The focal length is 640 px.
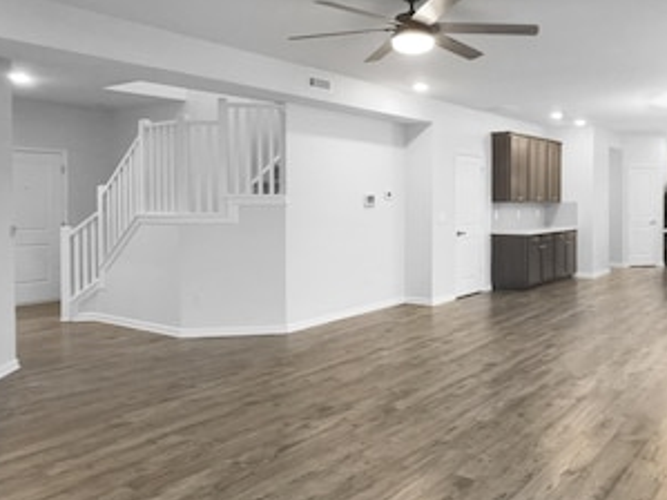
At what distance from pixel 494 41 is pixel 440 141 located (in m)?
3.17

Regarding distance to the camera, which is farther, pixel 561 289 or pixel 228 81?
pixel 561 289

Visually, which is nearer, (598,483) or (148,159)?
(598,483)

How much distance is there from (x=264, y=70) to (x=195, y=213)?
1658 mm

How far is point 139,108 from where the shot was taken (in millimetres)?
9117

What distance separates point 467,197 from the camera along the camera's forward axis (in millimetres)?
8788

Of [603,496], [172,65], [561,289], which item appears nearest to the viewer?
[603,496]

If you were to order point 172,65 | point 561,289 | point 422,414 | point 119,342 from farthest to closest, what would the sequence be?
1. point 561,289
2. point 119,342
3. point 172,65
4. point 422,414

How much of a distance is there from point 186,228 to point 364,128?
236 cm

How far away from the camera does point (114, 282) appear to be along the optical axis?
784 cm

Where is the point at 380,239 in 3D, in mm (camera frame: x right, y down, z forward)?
(643, -127, 8049)

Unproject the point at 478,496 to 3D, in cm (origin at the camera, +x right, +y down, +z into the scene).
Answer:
(67, 111, 282)

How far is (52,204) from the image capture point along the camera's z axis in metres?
9.30

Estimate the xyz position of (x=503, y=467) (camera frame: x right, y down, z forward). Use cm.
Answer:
(86, 109, 311)

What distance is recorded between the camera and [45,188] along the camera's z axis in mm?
9201

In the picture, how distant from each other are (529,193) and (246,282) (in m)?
4.72

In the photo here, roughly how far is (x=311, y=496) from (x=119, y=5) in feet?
11.5

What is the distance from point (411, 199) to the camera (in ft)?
27.3

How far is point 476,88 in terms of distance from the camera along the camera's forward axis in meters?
7.00

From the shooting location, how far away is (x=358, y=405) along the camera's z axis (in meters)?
4.31

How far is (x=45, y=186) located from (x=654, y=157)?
994 centimetres

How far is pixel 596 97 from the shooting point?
7310 millimetres

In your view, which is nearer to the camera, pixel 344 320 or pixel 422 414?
pixel 422 414
